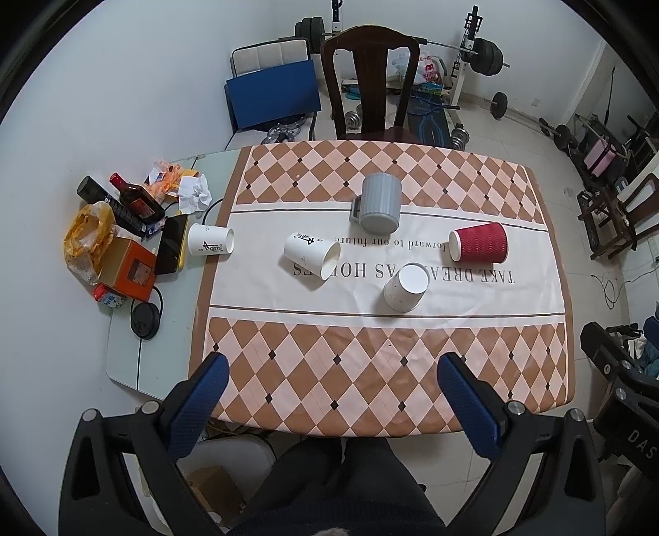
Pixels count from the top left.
Question: Can you tell how far the orange box at x=132, y=270 is from the camera? I need it in centimetres. Just the number.
Answer: 42.8

Question: what is distance between the orange box at x=132, y=270 and the spot at pixel x=459, y=216
I need it in centimetres. Just the number.
Answer: 75.1

Question: In terms of depth, which comes first from the camera: the checked tablecloth at x=370, y=371 or the dark wooden chair at x=370, y=83?
Answer: checked tablecloth

Question: depth of the red ribbed cup at x=480, y=243
I need it in centimetres. Just the number.
Answer: 42.1

Question: Does the camera see the white paper cup at x=406, y=287 at a greater distance than the bottle at x=136, y=198?
Answer: no

Question: Find the depth of the grey mug at x=377, y=202. I need it in centimetres. Just the number.
Answer: 44.7

